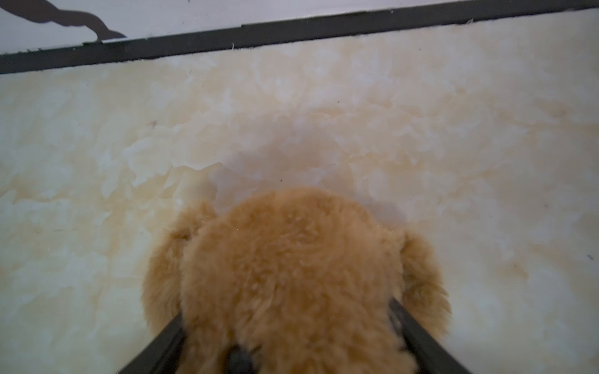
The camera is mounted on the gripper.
Give me the difference in range between the spot at pixel (337, 26) and the spot at pixel (390, 325), the first being farther.
(a) 12 centimetres
(b) 7 centimetres
(c) 4 centimetres
(d) 2 centimetres
=> a
Find the real distance, not the image one, between the spot at pixel (61, 202) and the spot at pixel (346, 78).
(a) 22 centimetres
(b) 6 centimetres
(c) 43 centimetres
(d) 11 centimetres
=> a
Tell me: the spot at pixel (409, 351) or the spot at pixel (254, 97), which is nearer the camera?
(a) the spot at pixel (254, 97)
(b) the spot at pixel (409, 351)
=> b
Estimate how far from the lens the spot at pixel (48, 100) is.
(a) 16 centimetres
(b) 10 centimetres
(c) 4 centimetres
(d) 7 centimetres
=> a
What's the depth of the spot at pixel (61, 202) in this frame?
(a) 2 centimetres
(b) 4 centimetres
(c) 14 centimetres
(d) 8 centimetres
=> c
How far into the scene is the spot at pixel (346, 78), counting from the camera?
(a) 9 centimetres
(b) 31 centimetres
(c) 58 centimetres
(d) 16 centimetres
=> d
